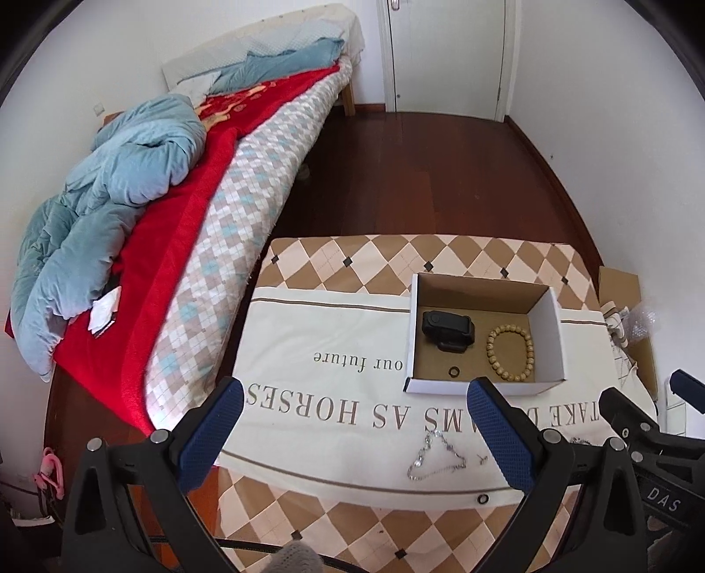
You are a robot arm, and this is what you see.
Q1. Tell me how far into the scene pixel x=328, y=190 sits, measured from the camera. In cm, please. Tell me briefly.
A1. About 121.3 cm from the camera.

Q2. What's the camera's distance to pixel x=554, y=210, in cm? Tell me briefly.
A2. 103.9 cm or so.

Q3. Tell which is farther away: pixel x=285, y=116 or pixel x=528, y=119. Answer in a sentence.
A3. I think pixel x=528, y=119.

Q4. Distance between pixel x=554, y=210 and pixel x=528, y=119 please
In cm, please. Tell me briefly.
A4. ~78.4 cm

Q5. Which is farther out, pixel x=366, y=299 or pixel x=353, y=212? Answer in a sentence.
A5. It would be pixel x=353, y=212.

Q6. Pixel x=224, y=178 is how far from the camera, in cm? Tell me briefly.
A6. Roughly 53.4 cm.

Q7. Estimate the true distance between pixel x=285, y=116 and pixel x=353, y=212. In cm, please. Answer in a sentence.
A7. I'd say 50.6 cm.

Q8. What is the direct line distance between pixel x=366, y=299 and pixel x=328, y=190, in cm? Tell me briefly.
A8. Around 99.5 cm, point to point.

